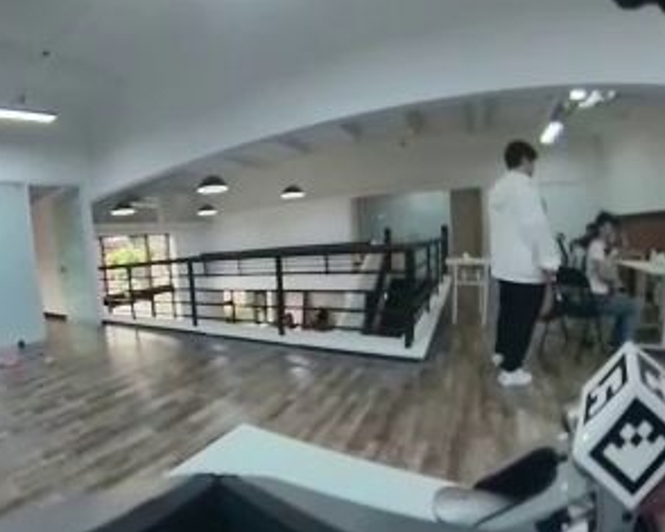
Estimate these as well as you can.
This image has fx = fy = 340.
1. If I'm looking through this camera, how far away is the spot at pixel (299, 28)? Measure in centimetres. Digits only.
289.2
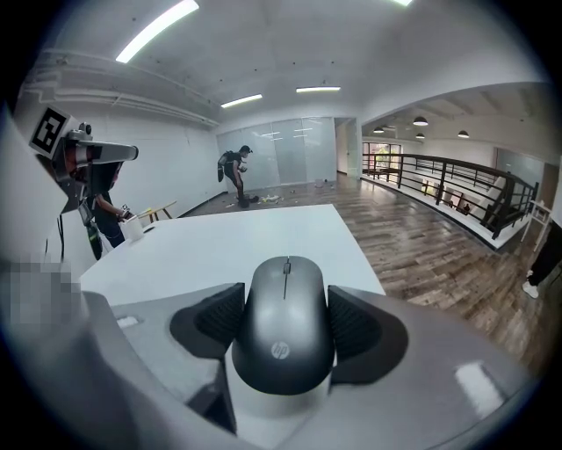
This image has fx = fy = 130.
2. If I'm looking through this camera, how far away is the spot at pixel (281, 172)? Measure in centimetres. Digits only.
447.2
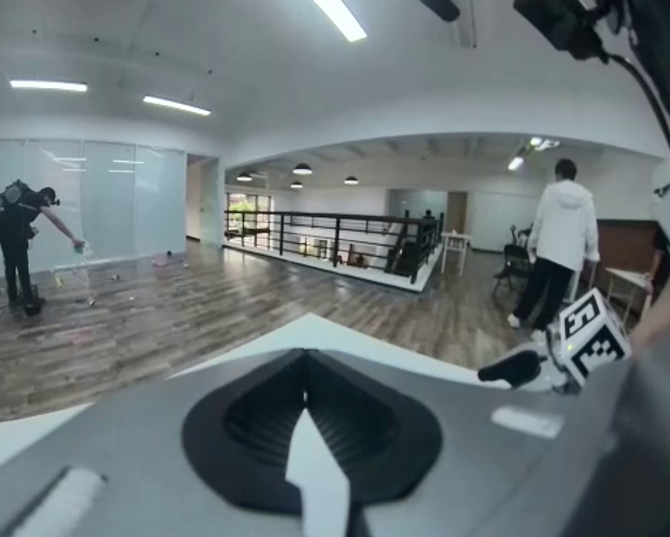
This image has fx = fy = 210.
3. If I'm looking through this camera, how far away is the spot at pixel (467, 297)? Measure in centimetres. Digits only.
272.1
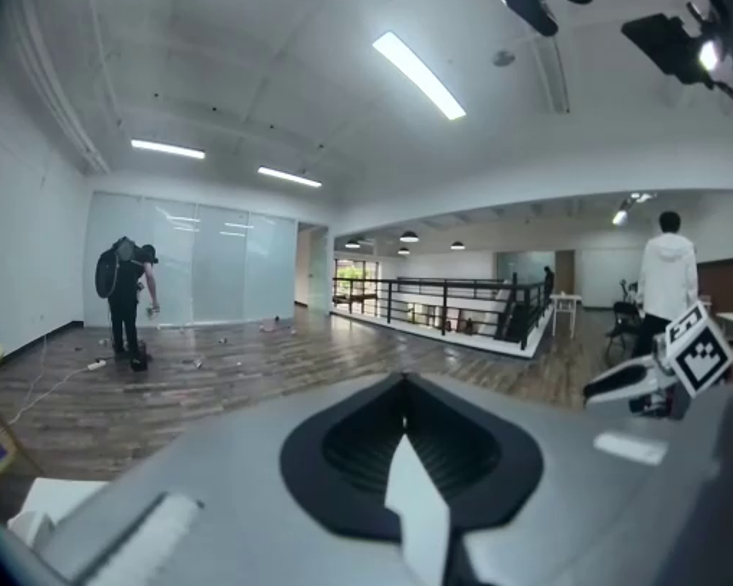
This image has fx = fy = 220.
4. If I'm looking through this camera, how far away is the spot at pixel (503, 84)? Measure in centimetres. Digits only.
158.4
